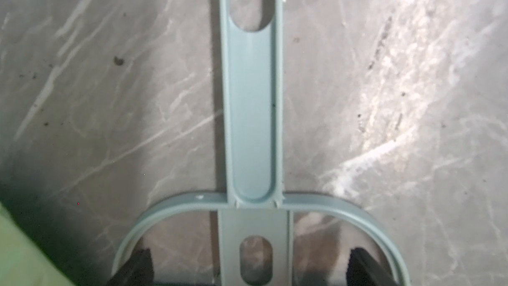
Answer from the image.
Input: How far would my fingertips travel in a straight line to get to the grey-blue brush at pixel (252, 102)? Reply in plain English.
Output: That's about 5.2 centimeters.
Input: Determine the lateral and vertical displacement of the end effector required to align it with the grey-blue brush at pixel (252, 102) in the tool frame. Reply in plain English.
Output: Go 0.2 centimeters right and 4.7 centimeters up.
